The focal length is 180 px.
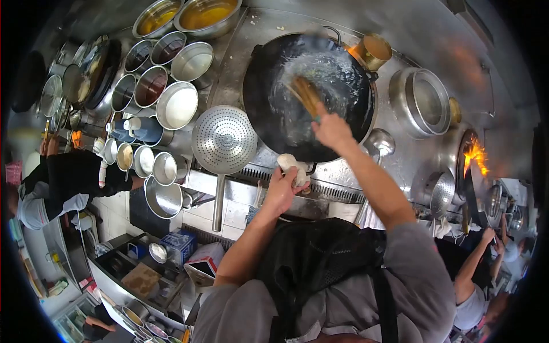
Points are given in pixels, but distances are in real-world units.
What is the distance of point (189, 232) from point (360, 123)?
1534 millimetres

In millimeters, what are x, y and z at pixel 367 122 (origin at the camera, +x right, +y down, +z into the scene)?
(309, -153, 523)

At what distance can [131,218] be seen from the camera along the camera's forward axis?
1.393 m

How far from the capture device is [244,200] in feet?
2.102

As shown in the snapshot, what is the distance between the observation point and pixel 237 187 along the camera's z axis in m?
0.644

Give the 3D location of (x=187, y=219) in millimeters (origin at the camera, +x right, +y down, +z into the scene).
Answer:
(-783, 468, 1401)

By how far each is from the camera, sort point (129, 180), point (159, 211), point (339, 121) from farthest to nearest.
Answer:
point (129, 180) > point (159, 211) > point (339, 121)

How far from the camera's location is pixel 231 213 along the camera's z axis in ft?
4.581

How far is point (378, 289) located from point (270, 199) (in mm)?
303

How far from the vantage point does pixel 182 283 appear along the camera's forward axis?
97.9cm

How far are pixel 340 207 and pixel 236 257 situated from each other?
429 mm

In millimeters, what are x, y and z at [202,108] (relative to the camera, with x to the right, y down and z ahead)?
(-265, -216, 585)

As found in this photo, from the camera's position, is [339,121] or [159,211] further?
[159,211]

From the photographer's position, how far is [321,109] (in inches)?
19.62

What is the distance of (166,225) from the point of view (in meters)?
1.383

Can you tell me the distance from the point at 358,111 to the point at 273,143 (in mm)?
316

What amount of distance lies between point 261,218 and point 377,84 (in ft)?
2.612

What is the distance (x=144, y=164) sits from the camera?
57.3 cm

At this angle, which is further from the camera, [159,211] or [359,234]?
[159,211]

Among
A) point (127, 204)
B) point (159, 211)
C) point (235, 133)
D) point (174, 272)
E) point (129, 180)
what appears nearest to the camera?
point (235, 133)

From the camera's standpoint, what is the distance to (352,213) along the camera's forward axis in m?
0.623

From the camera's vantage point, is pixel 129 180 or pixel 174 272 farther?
pixel 174 272

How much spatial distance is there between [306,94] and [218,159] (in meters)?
0.392
